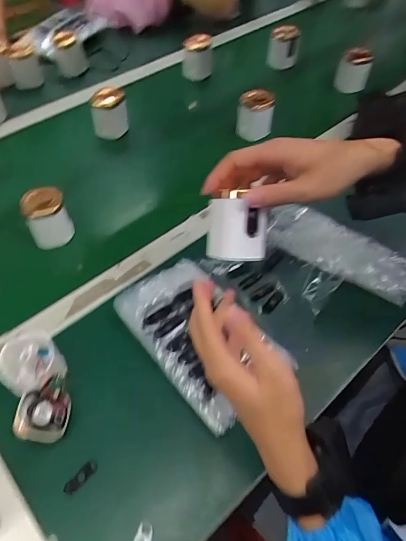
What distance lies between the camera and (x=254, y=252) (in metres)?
0.415

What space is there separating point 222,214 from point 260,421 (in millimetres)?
204

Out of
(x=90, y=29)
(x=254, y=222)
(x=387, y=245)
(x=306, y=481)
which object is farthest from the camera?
(x=90, y=29)

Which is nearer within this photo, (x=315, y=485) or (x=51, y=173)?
(x=315, y=485)

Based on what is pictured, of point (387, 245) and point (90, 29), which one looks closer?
point (387, 245)

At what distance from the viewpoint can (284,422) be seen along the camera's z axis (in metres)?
0.338

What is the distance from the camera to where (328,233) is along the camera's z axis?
0.580 metres

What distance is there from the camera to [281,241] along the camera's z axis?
0.593 meters

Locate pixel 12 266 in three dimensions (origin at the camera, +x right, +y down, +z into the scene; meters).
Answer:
(-0.354, -0.007, 0.741)

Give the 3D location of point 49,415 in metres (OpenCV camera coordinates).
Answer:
(-0.168, 0.159, 0.435)

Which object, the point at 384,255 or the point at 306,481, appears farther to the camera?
the point at 384,255

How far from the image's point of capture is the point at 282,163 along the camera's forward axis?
39.8 cm

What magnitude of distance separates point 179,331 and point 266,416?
0.174 meters

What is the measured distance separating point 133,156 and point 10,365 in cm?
51.7

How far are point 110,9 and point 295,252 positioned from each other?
84.8 centimetres

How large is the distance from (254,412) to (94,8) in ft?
3.542

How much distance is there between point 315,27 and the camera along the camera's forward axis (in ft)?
3.548

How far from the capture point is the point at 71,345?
1.752 ft

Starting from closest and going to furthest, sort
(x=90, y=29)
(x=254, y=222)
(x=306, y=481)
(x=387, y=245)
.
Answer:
(x=306, y=481), (x=254, y=222), (x=387, y=245), (x=90, y=29)

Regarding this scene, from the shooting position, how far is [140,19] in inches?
42.02

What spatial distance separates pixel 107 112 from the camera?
0.752 metres

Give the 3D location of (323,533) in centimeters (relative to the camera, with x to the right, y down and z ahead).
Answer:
(9.9, 21.7, 32.8)

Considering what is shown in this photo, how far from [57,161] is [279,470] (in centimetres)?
66.8
